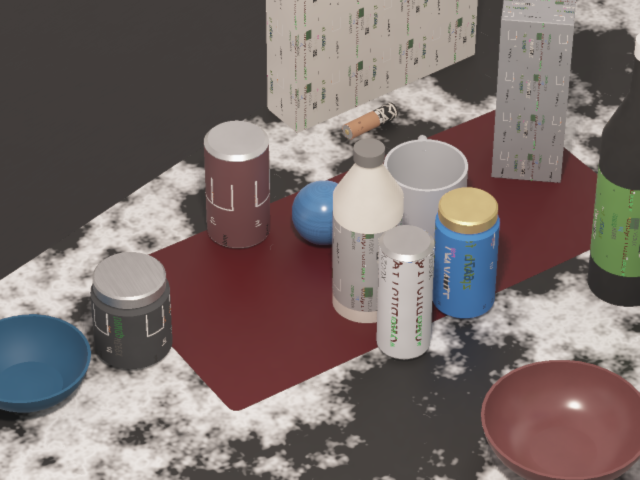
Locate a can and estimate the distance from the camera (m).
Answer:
(237,184), 2.373 m

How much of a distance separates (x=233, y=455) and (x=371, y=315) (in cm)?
22.8

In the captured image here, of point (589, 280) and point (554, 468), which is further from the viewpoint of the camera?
point (589, 280)

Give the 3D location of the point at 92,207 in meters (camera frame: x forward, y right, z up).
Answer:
(3.782, -0.366, 0.052)

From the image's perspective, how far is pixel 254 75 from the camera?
4.06 meters

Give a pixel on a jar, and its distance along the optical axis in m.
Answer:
(131, 310), 2.242 m

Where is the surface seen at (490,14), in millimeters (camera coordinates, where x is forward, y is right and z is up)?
(2760, 200, 265)

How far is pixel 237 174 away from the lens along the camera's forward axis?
2365 millimetres

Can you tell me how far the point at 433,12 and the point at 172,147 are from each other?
1345mm

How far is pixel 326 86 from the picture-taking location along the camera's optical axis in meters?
2.57

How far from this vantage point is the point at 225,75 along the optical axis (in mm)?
4058

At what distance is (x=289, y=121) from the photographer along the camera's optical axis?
2.59 metres

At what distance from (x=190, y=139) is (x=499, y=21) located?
1.25 meters

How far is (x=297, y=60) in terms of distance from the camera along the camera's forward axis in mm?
2520

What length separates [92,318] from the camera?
2.28 m

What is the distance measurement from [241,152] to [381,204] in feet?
0.59

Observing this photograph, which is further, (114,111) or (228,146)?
(114,111)

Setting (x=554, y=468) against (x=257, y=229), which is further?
(x=257, y=229)

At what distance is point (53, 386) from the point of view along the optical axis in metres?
2.27
